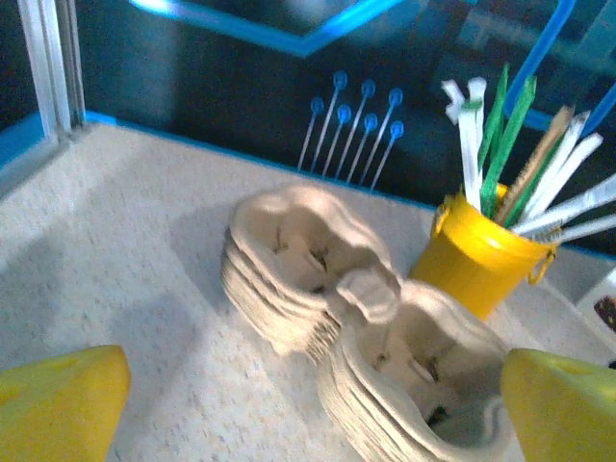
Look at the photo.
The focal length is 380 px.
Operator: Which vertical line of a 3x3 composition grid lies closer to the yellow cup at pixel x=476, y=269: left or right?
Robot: Right
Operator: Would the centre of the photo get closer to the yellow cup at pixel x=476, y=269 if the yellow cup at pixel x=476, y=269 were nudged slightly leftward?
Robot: Yes
